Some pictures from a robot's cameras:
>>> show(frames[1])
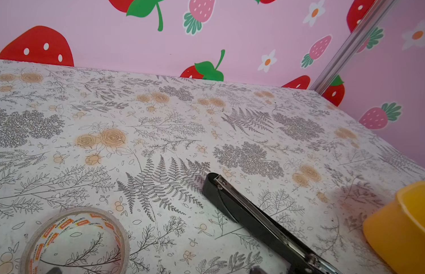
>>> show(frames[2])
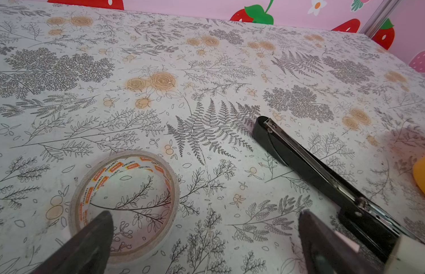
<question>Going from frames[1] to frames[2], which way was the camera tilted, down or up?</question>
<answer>Down.</answer>
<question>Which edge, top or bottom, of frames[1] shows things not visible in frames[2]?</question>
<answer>Top.</answer>
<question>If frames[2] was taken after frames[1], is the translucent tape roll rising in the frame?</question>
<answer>Yes.</answer>
